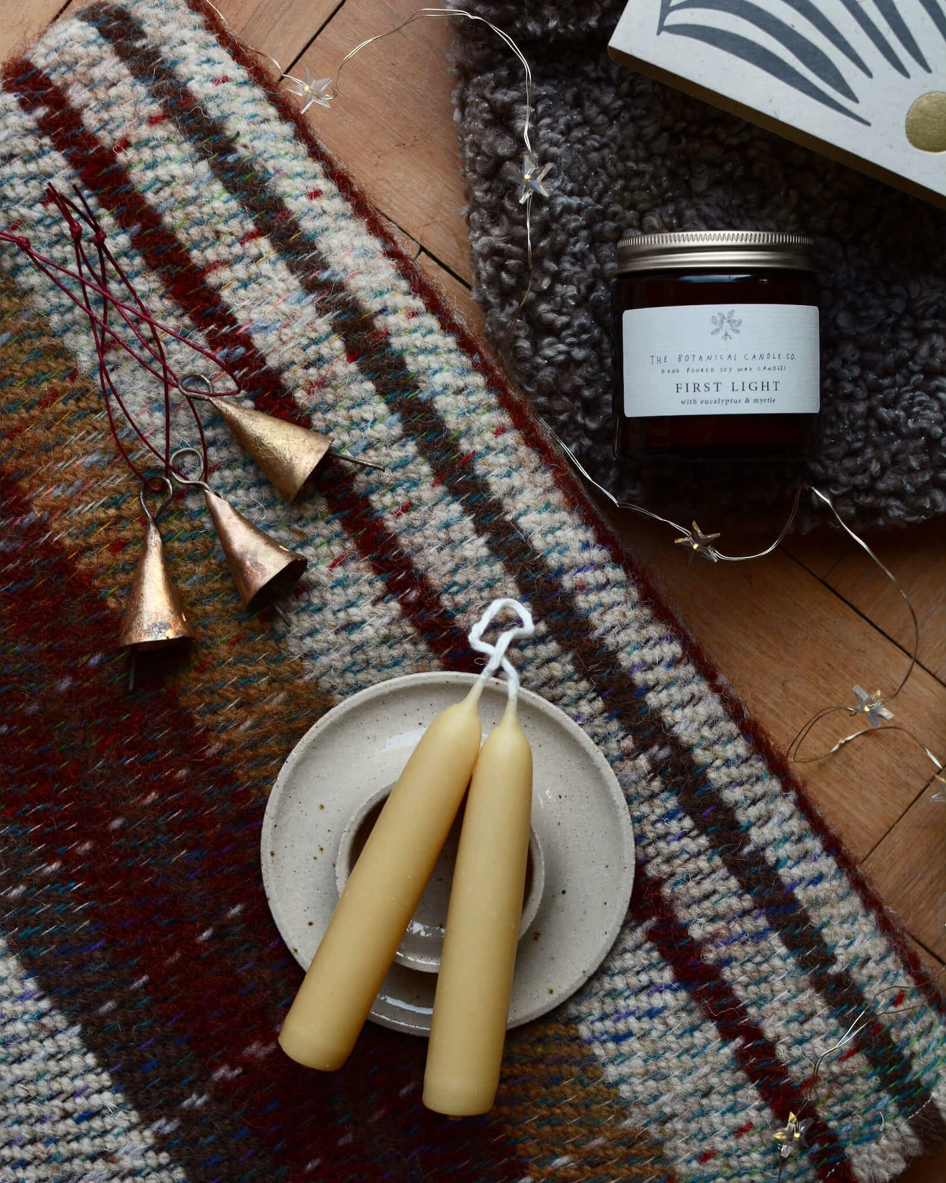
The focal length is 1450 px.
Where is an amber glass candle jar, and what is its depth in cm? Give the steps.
Pixel: (714, 347)
Opposite edges: (714, 231), (717, 458)
Size in pixels = √((717 - 714)² + (458 - 231)²) = 227 px
Physical size ≈ 8.3 cm
Depth = focal length · physical size / size in pixels = 1450 · 8.3 / 227 = 53.0 cm
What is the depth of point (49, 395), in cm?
55.8
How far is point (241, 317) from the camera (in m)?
0.558
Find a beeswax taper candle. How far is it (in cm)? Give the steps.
Pixel: (480, 929)
Opposite edges: (455, 1113), (512, 694)
Size in pixels = √((512 - 455)² + (1113 - 694)²) = 423 px
Physical size ≈ 13.4 cm
Depth = focal length · physical size / size in pixels = 1450 · 13.4 / 423 = 45.9 cm
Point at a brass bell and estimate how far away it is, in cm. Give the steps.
Pixel: (154, 593)
Opposite edges: (133, 687), (161, 477)
Size in pixels = √((161 - 133)² + (687 - 477)²) = 212 px
Physical size ≈ 7.9 cm
Depth = focal length · physical size / size in pixels = 1450 · 7.9 / 212 = 54.0 cm
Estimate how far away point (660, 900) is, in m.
0.548
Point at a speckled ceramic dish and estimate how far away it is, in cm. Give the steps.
Pixel: (558, 829)
Opposite edges: (278, 783), (629, 890)
Size in pixels = √((629 - 278)² + (890 - 783)²) = 367 px
Physical size ≈ 13.6 cm
Depth = focal length · physical size / size in pixels = 1450 · 13.6 / 367 = 53.7 cm
